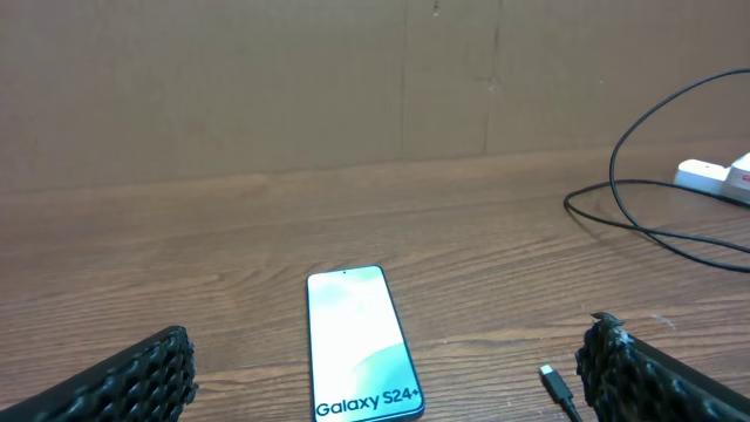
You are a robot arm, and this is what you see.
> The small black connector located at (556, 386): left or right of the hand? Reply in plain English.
The lateral correction needed for the small black connector located at (556, 386) is to the right.
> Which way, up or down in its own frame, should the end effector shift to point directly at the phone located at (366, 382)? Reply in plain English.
In the tool frame, pointing straight at the phone located at (366, 382) requires the gripper to move down.
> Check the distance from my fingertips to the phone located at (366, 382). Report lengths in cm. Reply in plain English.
From the fingertips, the distance to the phone located at (366, 382) comes to 20.2 cm.
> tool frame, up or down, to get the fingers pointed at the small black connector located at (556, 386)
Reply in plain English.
In the gripper's own frame, pointing straight at the small black connector located at (556, 386) requires the gripper to move down.
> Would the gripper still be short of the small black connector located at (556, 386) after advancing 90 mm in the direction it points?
Yes
